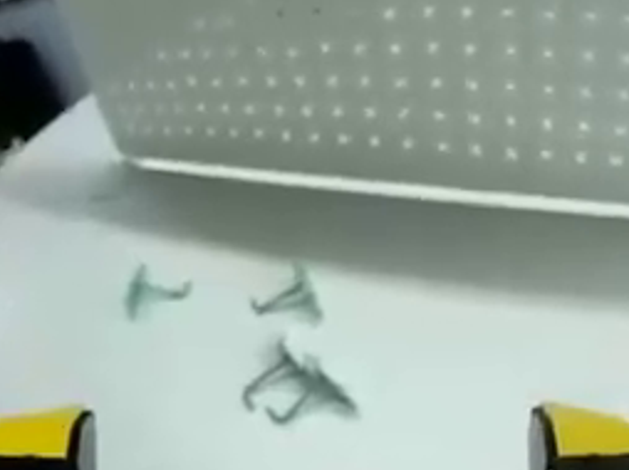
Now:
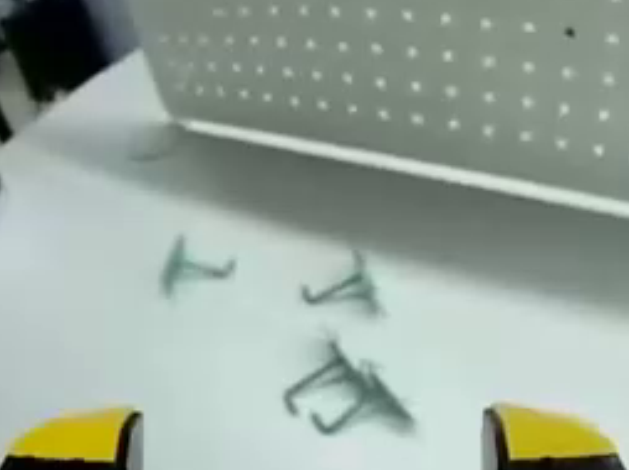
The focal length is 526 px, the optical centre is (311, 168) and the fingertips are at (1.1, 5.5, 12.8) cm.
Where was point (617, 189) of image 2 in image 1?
[557, 188]
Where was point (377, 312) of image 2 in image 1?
[318, 316]
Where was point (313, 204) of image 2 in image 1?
[263, 228]
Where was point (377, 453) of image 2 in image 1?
[327, 438]
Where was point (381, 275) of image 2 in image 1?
[320, 282]
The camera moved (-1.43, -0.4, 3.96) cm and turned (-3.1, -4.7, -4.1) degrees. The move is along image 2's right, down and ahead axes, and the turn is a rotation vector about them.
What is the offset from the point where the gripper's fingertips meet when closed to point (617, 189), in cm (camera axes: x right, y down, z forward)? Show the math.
Same point in image 1: (557, 188)
Lens distortion: too large to triangulate
Depth ~ 30.9 cm
Right of the camera ~ 20.5 cm
Down from the camera ~ 1.4 cm
From the fingertips = (right, down, depth) - fingertips = (20.5, 1.4, 30.9) - (1.1, 5.5, 12.8) = (19.4, -4.1, 18.1) cm
Between the fingers? no
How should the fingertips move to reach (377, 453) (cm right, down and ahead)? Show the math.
Same point in image 1: (327, 438)
Lens distortion: too large to triangulate
Depth ~ 22.8 cm
Right of the camera ~ 3.2 cm
Down from the camera ~ 13.9 cm
From the fingertips = (right, down, depth) - fingertips = (3.2, 13.9, 22.8) - (1.1, 5.5, 12.8) = (2.1, 8.4, 10.0) cm
Between the fingers? no
